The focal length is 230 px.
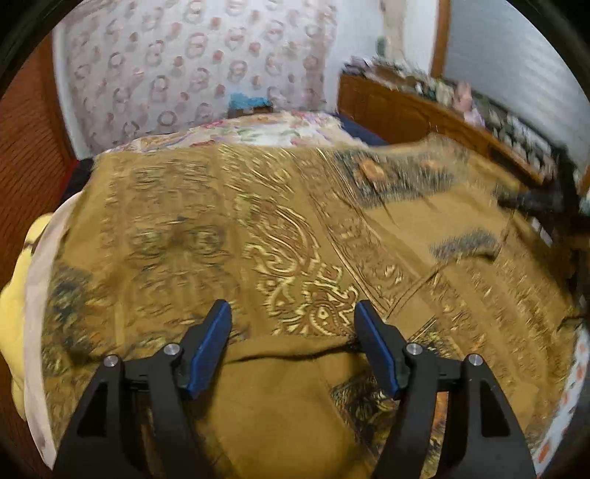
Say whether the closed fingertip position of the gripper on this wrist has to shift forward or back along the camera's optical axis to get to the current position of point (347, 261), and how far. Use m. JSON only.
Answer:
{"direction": "forward", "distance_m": 0.024}

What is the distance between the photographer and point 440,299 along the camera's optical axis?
0.132 metres

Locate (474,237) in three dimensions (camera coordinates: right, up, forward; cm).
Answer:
(18.5, 0.8, 17.8)

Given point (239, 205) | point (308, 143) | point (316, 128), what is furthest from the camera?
point (316, 128)

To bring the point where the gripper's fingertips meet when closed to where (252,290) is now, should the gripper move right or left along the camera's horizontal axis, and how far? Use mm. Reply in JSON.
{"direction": "left", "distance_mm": 24}

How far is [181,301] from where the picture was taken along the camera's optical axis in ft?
0.380

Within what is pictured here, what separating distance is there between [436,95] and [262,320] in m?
1.913

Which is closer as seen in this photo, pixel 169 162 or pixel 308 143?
pixel 169 162

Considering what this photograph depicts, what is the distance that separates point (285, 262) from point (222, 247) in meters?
0.044

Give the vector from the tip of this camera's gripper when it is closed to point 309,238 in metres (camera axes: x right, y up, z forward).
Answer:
(0.012, 0.040, 0.034)

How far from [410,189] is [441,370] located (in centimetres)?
19.8

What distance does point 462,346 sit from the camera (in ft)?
0.350

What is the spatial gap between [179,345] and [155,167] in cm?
15.8

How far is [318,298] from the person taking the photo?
0.133m

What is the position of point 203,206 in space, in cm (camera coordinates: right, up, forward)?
(-6.5, 2.8, 15.6)

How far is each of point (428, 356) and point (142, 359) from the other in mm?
108

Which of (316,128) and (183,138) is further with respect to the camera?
(316,128)

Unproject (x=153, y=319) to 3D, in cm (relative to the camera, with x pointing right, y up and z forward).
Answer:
(-7.6, -4.0, 10.1)

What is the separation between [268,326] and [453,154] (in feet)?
1.272

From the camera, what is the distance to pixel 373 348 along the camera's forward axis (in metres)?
0.083

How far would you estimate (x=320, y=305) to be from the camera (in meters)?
0.130

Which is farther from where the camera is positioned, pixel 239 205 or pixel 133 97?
pixel 133 97

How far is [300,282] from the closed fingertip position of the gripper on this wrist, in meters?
0.015

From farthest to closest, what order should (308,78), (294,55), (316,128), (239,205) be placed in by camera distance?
1. (308,78)
2. (294,55)
3. (316,128)
4. (239,205)

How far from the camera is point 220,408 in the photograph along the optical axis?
0.084 m

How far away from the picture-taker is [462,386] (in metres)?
0.051

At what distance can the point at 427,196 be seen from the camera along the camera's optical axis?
0.214 metres
